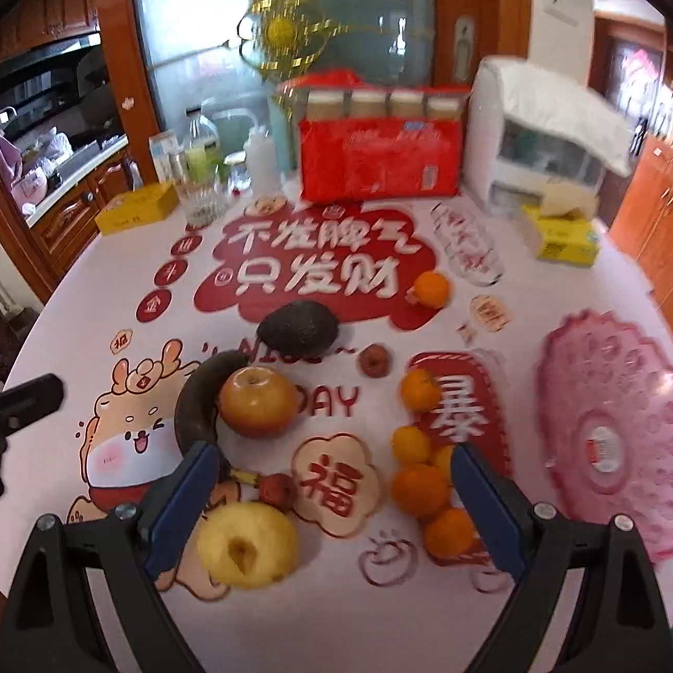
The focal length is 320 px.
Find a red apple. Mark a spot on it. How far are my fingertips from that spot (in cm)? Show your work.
Where the fingertips would meet: at (337, 443), depth ≈ 12.9 cm
Red apple: at (259, 401), depth ≈ 23.8 cm
Forward = object depth - fingertip depth = 23.8 - 12.9 = 10.9 cm
Right of the fingertips ≈ -5.9 cm
Down from the fingertips ≈ -0.2 cm
Straight-line distance = sqrt(forward^2 + right^2 + down^2) = sqrt(10.9^2 + (-5.9)^2 + (-0.2)^2) = 12.4 cm
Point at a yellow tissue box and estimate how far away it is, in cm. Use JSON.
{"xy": [566, 238], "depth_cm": 37.2}
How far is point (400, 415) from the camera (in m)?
0.28
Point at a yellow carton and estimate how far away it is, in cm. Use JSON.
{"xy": [136, 209], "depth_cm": 49.1}
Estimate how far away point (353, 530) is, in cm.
22.6
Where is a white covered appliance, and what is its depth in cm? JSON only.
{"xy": [546, 139], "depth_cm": 34.0}
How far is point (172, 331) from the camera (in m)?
0.35
